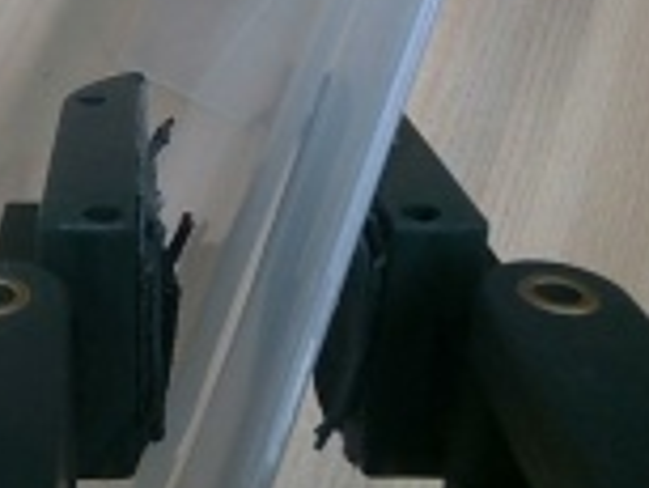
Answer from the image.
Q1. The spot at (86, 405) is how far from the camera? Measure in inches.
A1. ~3.2 inches

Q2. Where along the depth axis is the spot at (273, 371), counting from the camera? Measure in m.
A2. ~0.081 metres

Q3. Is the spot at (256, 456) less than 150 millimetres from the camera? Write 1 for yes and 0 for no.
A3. 1

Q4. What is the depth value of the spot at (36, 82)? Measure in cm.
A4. ~16.4 centimetres

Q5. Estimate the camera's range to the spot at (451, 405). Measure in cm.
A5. ~8.8 centimetres

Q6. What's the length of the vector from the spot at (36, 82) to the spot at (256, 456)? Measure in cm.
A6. ~10.6 centimetres

